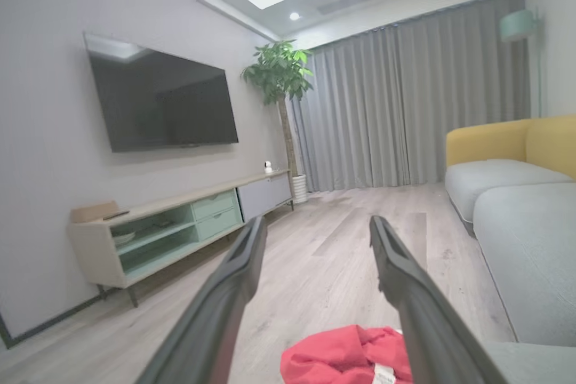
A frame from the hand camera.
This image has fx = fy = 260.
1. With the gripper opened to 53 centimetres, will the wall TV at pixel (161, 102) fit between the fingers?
no
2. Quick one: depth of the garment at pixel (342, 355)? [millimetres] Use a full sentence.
The garment at pixel (342, 355) lies at roughly 369 millimetres from the camera.
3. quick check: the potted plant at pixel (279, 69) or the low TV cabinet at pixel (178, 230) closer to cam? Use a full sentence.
Out of the potted plant at pixel (279, 69) and the low TV cabinet at pixel (178, 230), closest to the camera is the low TV cabinet.
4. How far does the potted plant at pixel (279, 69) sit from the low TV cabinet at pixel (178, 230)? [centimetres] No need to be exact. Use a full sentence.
The low TV cabinet at pixel (178, 230) and the potted plant at pixel (279, 69) sit about 216 centimetres from each other.
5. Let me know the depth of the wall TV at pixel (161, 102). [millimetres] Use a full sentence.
The wall TV at pixel (161, 102) has a depth from the camera of 1886 millimetres.
